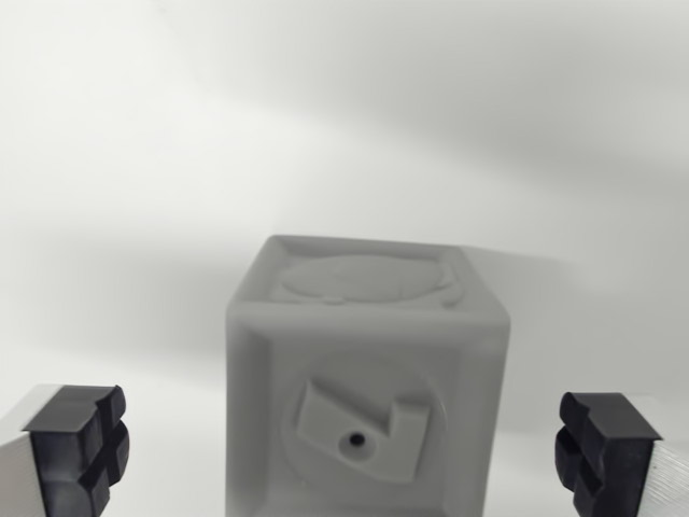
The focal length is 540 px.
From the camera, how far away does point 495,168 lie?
0.148m

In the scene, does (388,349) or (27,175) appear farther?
(27,175)

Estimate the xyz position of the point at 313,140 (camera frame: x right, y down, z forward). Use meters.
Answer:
(-0.010, -0.032, 0.146)

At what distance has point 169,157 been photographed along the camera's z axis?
0.148 m

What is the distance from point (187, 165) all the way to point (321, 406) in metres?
0.078

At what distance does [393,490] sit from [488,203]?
79 mm

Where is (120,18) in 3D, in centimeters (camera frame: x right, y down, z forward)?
(-5.9, -6.1, 13.9)

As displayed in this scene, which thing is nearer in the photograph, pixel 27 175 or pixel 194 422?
pixel 27 175

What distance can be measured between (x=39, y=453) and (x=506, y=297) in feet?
0.394

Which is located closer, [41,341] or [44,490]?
[44,490]

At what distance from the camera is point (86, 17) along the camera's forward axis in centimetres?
13.9

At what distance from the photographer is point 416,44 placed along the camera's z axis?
0.139m

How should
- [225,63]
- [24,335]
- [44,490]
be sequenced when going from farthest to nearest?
[24,335] > [225,63] > [44,490]

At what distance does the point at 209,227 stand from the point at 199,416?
0.199 feet

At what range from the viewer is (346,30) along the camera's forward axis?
0.455 ft

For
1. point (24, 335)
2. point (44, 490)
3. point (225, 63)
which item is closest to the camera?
point (44, 490)

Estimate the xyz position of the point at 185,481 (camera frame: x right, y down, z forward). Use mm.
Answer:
(-54, 72, 178)

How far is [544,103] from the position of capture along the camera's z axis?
14.3 centimetres

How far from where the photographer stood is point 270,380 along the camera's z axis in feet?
0.346

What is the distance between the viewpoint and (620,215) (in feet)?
0.497

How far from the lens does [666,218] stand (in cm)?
15.2

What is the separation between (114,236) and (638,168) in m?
0.145
